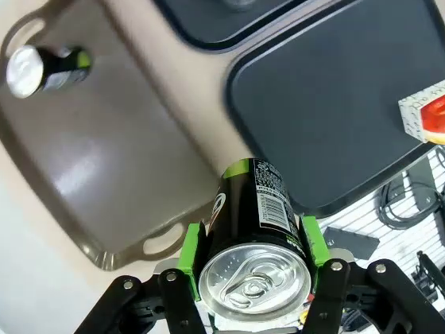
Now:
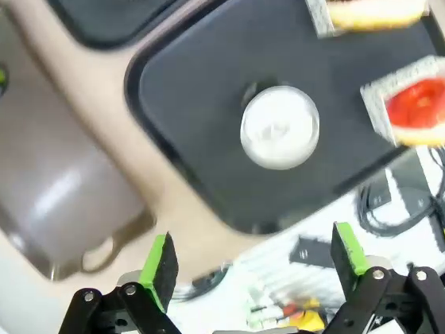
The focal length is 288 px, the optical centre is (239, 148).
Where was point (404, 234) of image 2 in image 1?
[413, 228]
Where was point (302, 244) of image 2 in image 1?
[330, 232]
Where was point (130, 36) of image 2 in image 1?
[228, 42]
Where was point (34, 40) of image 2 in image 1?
[128, 32]
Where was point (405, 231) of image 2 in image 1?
[415, 225]
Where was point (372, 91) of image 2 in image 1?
[407, 103]
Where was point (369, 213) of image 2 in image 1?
[387, 208]
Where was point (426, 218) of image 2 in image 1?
[432, 213]
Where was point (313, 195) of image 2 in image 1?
[358, 182]
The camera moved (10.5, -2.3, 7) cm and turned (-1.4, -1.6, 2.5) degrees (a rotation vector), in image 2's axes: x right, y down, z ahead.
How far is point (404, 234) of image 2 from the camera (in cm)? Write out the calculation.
Match in image 1: (413, 228)
Lens distortion: too large to triangulate
Estimated depth ≈ 54.7 cm
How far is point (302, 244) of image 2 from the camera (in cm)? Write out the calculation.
Match in image 1: (330, 232)
Lens distortion: too large to triangulate
Estimated depth ≈ 53.9 cm
